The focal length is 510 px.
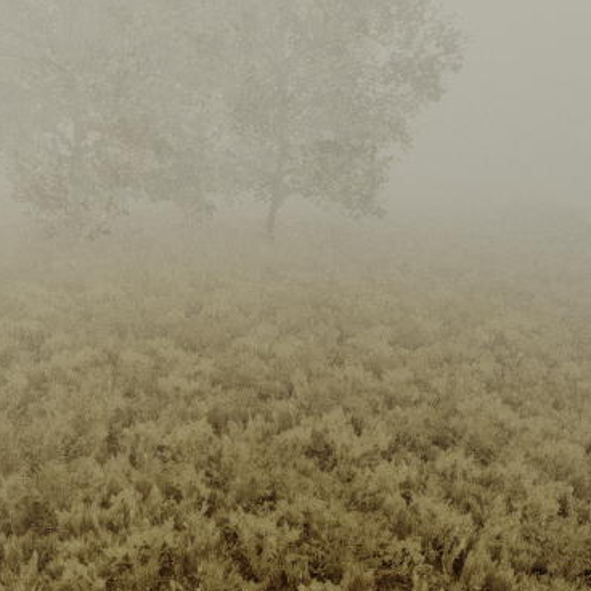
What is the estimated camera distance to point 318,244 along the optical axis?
778 inches

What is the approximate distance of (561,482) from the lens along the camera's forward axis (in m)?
6.13

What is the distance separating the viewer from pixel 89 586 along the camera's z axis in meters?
4.21

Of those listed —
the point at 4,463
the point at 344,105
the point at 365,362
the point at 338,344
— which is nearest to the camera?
the point at 4,463

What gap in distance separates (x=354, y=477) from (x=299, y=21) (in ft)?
48.2

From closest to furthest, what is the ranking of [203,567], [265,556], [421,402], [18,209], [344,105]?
1. [203,567]
2. [265,556]
3. [421,402]
4. [344,105]
5. [18,209]

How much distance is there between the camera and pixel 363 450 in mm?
6327

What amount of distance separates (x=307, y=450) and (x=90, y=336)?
13.1 feet

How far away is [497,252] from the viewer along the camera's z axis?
22.6 meters

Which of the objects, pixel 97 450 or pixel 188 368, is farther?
pixel 188 368

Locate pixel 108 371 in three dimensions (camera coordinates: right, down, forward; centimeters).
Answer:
(-273, 112, 736)

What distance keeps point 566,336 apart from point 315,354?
628 centimetres

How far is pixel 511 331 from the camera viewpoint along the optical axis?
36.1 ft

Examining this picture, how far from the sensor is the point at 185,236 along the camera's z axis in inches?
735

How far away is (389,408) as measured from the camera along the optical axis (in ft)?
27.4

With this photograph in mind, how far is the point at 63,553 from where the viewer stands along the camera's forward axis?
4078 mm

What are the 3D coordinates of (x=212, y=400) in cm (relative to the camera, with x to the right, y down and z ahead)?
(-119, 152, 730)

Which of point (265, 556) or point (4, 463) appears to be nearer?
point (265, 556)

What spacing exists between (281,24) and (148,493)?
15968 mm

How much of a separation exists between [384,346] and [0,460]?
6430 millimetres

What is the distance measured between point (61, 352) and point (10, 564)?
3963 mm

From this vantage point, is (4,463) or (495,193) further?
(495,193)

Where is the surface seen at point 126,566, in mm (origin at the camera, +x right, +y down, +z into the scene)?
(-1594, 2546, 4711)
